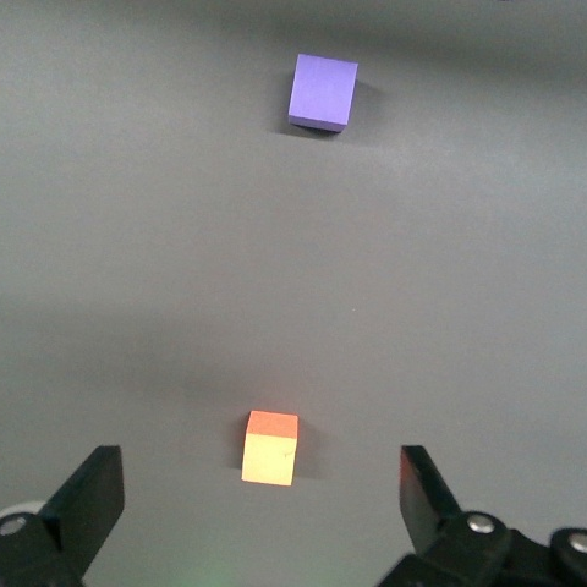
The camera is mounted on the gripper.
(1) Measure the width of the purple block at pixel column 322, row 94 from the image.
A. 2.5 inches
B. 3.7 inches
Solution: A
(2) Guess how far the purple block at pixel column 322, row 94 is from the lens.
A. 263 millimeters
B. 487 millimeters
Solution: B
